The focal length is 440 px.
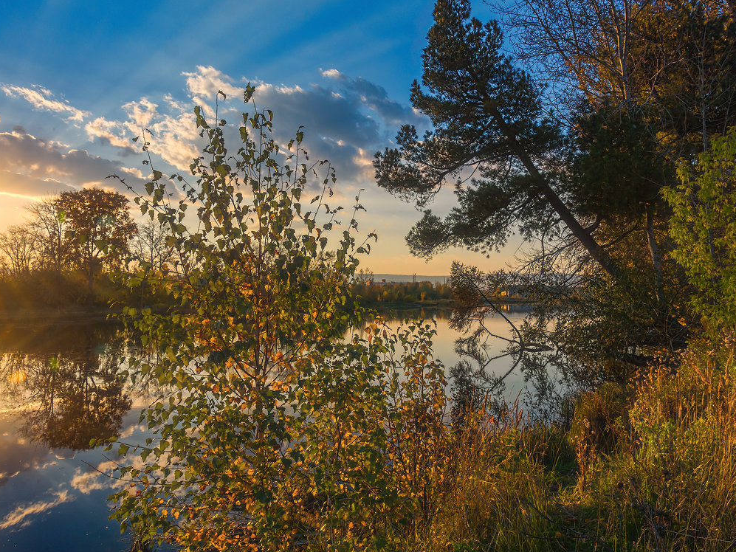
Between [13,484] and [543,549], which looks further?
[13,484]

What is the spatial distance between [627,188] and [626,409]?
196 inches

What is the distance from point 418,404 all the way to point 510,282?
8.03 m

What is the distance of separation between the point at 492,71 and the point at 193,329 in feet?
36.0

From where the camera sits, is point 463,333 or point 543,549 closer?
point 543,549

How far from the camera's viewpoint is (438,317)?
36.3 metres

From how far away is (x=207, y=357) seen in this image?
2.77m

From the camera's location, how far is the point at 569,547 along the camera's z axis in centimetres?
317

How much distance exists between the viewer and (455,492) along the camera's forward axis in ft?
12.8

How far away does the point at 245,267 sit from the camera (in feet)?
9.71

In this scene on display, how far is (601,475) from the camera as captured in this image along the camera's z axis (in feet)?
13.9

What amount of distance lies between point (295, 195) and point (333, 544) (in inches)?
88.9

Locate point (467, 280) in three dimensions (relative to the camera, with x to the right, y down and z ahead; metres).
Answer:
(2.61, 0.12, 11.34)

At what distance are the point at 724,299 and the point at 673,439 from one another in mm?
5357

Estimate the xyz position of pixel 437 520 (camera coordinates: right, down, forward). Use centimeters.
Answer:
(58, 203, 363)

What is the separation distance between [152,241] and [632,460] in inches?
188

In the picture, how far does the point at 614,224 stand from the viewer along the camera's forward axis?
11566 mm

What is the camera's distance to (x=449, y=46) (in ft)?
36.7

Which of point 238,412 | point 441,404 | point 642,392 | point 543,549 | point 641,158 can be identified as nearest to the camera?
point 238,412

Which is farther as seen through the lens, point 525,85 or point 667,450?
point 525,85

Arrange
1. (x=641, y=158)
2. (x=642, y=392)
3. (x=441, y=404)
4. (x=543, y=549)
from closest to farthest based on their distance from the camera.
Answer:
(x=543, y=549) → (x=441, y=404) → (x=642, y=392) → (x=641, y=158)

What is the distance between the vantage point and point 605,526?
333cm

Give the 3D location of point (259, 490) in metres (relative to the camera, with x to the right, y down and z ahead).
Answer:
(-0.63, 1.25, 2.57)
